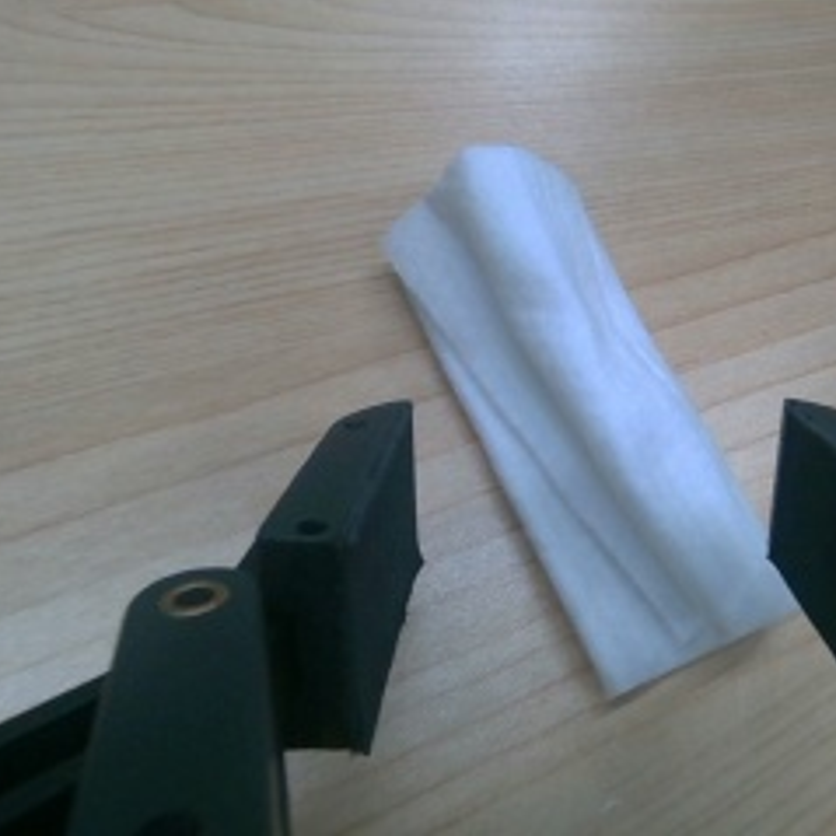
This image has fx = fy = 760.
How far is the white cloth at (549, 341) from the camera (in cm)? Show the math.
Physical size ≈ 9.3 cm
Edge pixels: (458, 162), (705, 649)
Size in the image = √((705 - 458)² + (649 - 162)²) = 546 px
Distance = focal length · physical size / size in the image = 760 · 9.3 / 546 = 12.9 cm
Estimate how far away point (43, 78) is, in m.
0.15
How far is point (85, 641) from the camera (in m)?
0.11
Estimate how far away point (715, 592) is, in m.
0.13
